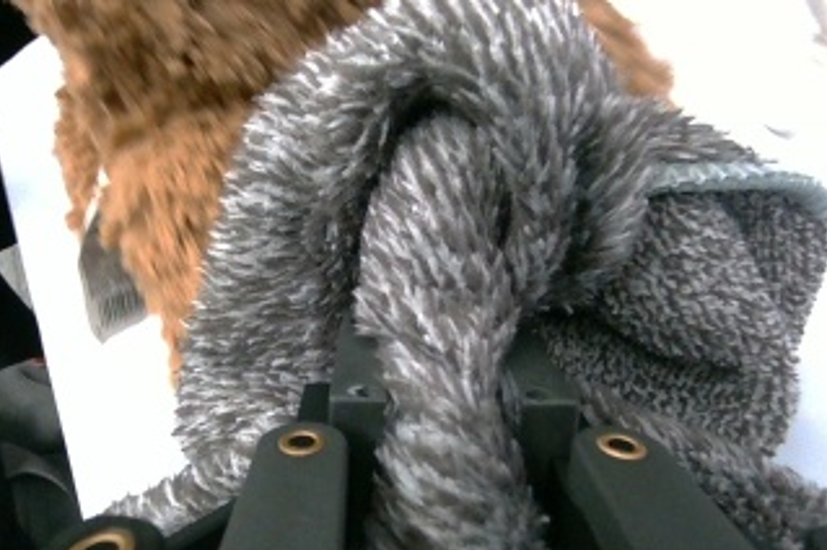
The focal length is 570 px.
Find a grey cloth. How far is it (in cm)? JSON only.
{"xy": [467, 195], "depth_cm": 8.2}
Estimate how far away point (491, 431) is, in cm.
7.5
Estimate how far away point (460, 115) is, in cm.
8.3
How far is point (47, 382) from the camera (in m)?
0.376
